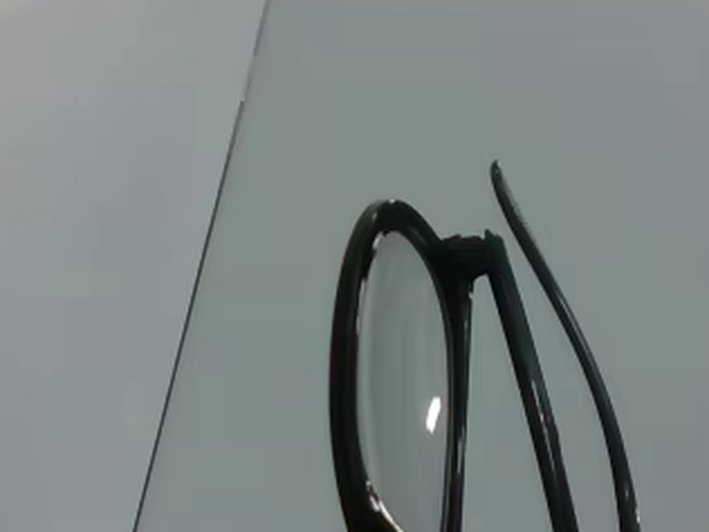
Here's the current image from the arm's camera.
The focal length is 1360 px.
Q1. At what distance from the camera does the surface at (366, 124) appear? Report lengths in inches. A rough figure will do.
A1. 40 in

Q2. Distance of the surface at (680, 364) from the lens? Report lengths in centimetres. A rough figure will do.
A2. 88 cm

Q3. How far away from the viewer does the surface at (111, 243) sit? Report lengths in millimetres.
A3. 853 mm

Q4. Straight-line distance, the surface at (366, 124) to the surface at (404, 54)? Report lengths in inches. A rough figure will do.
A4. 3 in

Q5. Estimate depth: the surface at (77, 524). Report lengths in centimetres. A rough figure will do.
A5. 82 cm

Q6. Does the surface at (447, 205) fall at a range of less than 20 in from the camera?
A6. no

